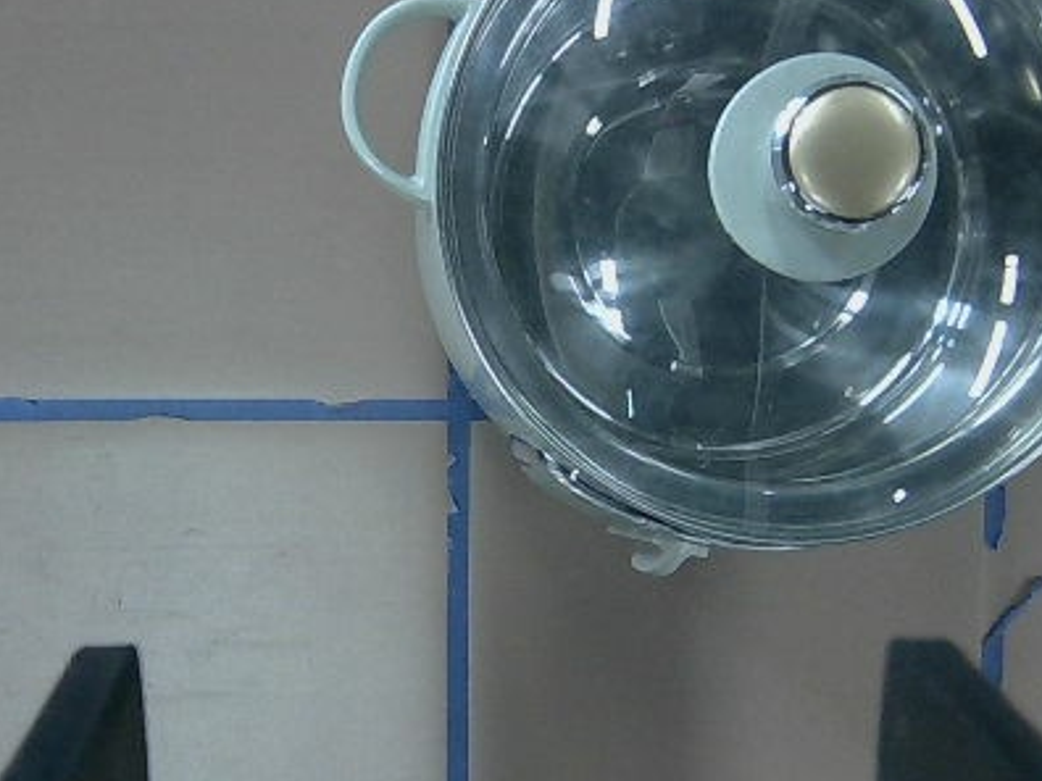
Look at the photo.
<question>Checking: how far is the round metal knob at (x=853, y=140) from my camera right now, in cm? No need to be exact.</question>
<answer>35 cm</answer>
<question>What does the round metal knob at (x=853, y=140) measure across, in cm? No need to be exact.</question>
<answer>4 cm</answer>
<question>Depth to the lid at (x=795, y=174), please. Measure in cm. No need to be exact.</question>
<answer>35 cm</answer>
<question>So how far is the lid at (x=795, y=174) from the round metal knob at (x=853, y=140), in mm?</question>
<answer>18 mm</answer>
